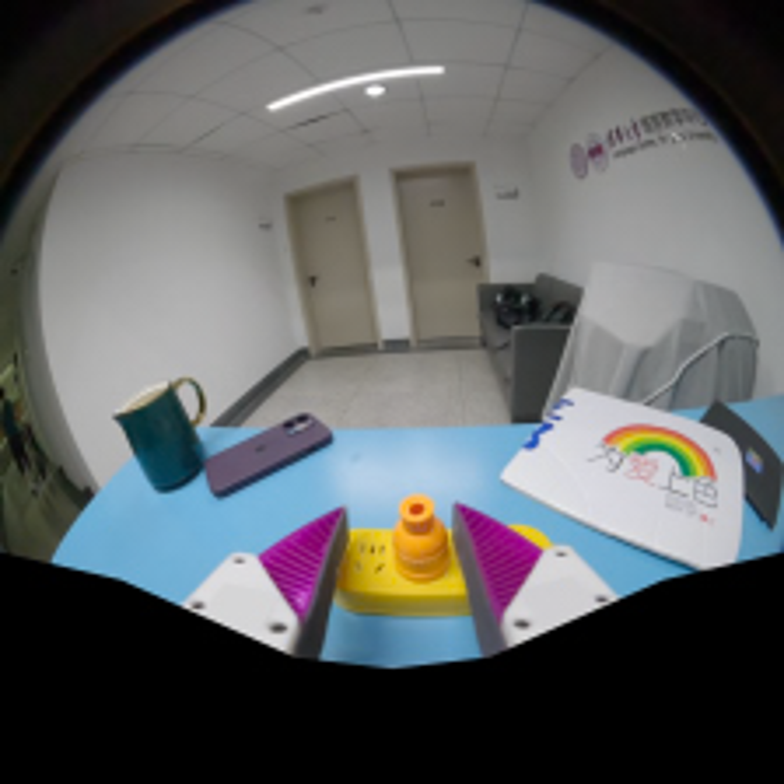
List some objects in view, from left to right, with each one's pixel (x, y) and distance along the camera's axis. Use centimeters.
teal ceramic mug: [166, 442]; 27.6 cm
purple smartphone: [302, 435]; 35.8 cm
beige door: [327, 232]; 313.7 cm
yellow power strip: [369, 579]; 15.9 cm
orange plastic bottle: [421, 547]; 14.4 cm
beige door: [442, 222]; 293.6 cm
black bag: [512, 309]; 232.1 cm
gray sofa: [526, 358]; 144.4 cm

